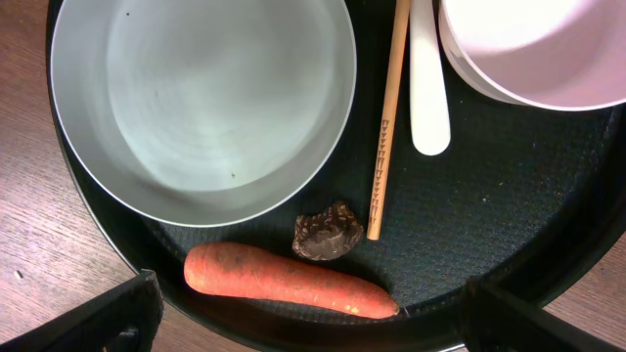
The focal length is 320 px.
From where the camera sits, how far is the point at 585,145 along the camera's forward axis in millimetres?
185

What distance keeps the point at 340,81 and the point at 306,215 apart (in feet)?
0.28

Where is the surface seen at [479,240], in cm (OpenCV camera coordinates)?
(10.5, 4.0, 19.4)

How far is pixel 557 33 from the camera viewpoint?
0.18 meters

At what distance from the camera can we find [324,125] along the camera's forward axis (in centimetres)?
19.7

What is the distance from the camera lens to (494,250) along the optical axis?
194mm

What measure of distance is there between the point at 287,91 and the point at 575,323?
0.23 meters

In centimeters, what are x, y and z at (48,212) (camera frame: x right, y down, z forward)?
(-19.1, 2.8, 23.0)

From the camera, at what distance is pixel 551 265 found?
0.19m

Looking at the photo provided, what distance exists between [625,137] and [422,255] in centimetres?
13.2

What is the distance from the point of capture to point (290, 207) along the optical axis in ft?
0.68

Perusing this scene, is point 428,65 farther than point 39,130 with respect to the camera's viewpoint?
No

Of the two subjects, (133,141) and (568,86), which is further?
(133,141)

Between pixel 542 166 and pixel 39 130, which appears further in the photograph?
pixel 39 130

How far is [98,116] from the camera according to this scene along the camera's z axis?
21.0 centimetres

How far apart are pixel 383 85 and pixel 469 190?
8.4cm

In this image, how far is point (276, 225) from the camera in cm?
20.8

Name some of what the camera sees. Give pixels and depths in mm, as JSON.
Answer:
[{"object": "white utensil", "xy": [427, 88], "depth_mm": 188}, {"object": "orange carrot", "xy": [289, 279], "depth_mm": 184}, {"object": "brown food scrap", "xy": [328, 233], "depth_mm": 182}]
